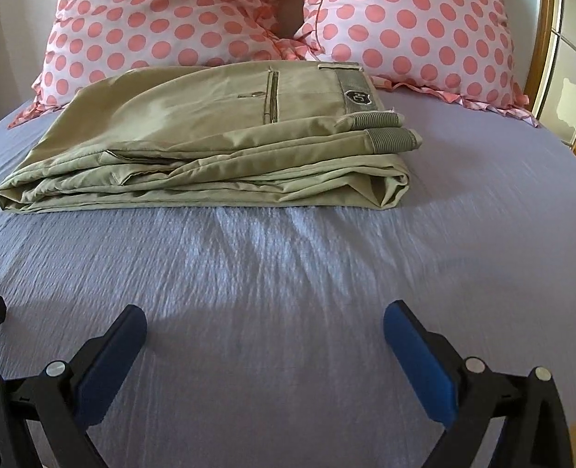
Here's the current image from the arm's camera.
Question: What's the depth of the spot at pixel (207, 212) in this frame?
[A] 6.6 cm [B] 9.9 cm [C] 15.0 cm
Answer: C

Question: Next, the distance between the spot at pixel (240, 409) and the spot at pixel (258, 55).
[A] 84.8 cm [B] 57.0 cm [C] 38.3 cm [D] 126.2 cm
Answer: C

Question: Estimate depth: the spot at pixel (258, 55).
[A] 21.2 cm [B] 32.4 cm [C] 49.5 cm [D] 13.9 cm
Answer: B

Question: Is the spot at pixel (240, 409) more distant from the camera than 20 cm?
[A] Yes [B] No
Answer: B

